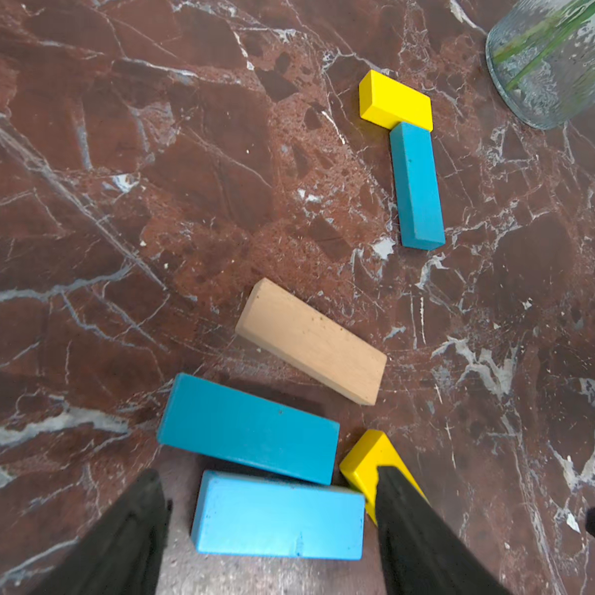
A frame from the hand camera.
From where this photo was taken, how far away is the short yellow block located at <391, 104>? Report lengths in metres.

roughly 0.25 m

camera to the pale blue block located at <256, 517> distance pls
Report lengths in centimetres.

roughly 15 cm

